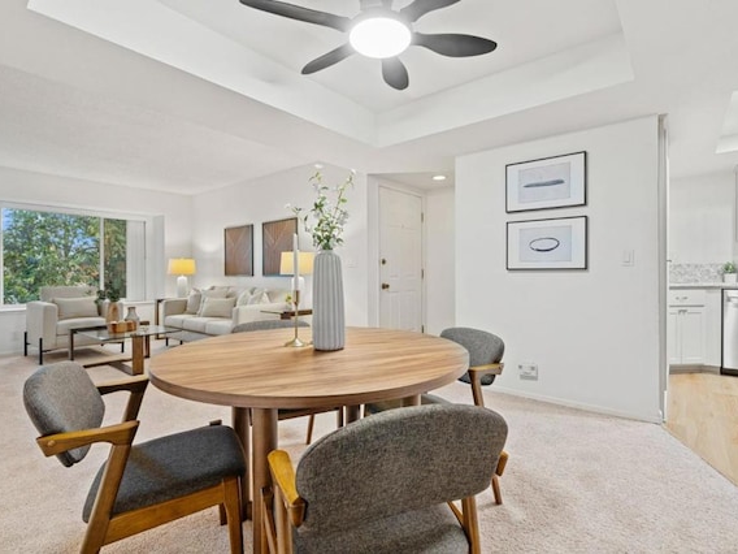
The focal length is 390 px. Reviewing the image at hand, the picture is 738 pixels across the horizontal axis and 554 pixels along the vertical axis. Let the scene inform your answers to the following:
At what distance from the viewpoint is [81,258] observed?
6.06m

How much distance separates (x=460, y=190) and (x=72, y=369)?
10.3ft

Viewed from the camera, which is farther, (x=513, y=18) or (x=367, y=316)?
(x=367, y=316)

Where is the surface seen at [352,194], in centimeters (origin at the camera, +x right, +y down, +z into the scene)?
(-19, -99, 471)

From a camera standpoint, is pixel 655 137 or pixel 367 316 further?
pixel 367 316

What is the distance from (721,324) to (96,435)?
502 cm

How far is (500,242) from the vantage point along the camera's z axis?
132 inches

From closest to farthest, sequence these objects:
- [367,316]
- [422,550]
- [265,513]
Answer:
[422,550]
[265,513]
[367,316]

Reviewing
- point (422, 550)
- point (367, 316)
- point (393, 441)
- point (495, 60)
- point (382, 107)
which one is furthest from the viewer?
point (367, 316)

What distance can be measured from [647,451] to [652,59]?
2.18m

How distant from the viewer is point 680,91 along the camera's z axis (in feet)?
7.73

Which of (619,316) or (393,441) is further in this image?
(619,316)

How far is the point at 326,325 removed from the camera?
1592 millimetres

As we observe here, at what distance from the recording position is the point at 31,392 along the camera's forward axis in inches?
41.3

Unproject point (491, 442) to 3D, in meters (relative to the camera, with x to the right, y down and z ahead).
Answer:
(0.26, 0.34, 0.81)

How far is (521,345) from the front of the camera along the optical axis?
3257 mm

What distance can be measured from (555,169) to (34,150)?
5548mm

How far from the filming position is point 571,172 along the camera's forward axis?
2980 millimetres

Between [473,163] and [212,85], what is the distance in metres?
2.23

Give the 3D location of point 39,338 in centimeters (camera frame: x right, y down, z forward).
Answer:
(-387, 73, 473)

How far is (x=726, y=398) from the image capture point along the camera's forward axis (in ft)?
10.2

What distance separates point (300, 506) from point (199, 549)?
1.10m

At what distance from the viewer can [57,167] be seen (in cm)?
528
